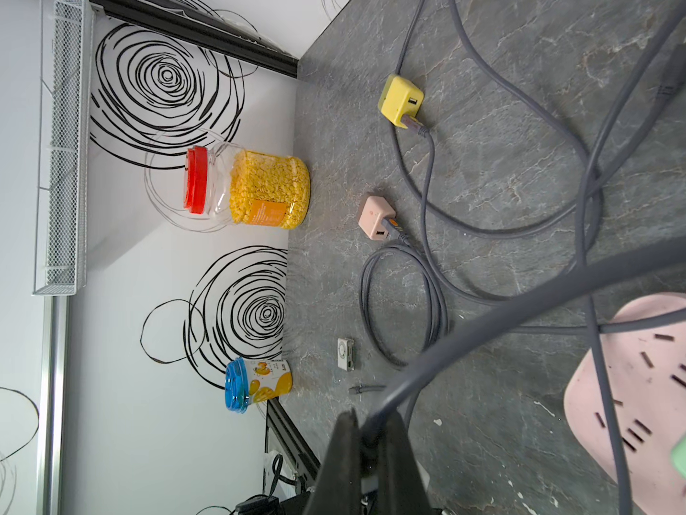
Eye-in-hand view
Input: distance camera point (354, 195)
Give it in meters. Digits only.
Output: 0.47
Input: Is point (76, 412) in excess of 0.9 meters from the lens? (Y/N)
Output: N
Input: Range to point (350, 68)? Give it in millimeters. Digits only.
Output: 493
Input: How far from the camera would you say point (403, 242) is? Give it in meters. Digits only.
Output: 0.35
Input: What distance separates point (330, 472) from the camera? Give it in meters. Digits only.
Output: 0.07
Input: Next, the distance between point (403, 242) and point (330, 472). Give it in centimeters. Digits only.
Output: 30
